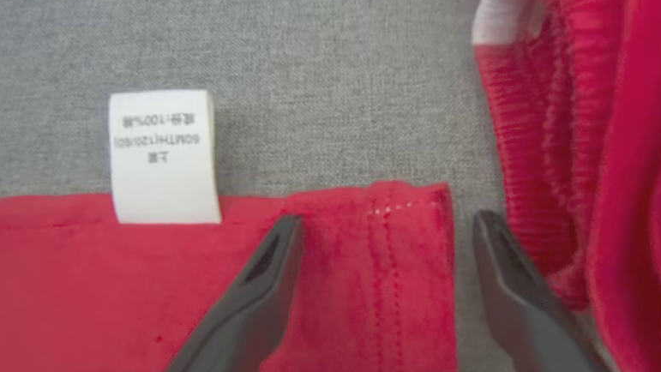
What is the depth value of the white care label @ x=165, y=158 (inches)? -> 5 inches
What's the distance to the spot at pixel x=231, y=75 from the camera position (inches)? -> 5 inches
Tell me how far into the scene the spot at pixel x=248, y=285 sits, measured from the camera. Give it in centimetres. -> 9 centimetres
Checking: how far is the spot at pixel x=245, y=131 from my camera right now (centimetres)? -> 13 centimetres
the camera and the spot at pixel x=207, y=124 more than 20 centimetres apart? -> no
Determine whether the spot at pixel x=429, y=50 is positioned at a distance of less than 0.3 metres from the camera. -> yes
